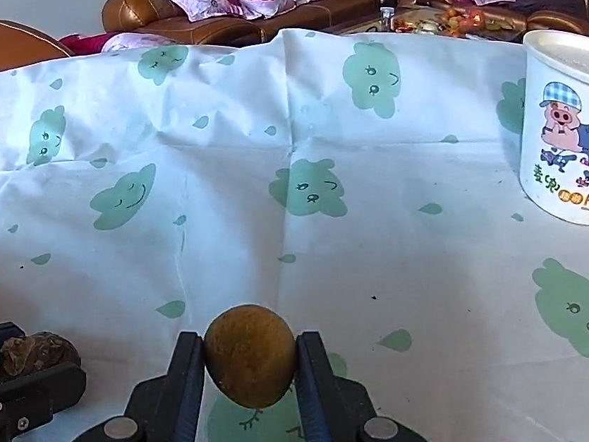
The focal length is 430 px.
Q1. If the robot shifts sideways to the camera's right, does it go away from or toward the dark wrinkled fruit located at (x=39, y=355)?
(A) toward
(B) away from
A1. (B)

Q2. Picture this frame reflected across its vertical center line. On which side of the brown-yellow round fruit located at (x=251, y=362), right or left, does the dark wrinkled fruit located at (x=39, y=355) land?
(A) left
(B) right
A2. (B)

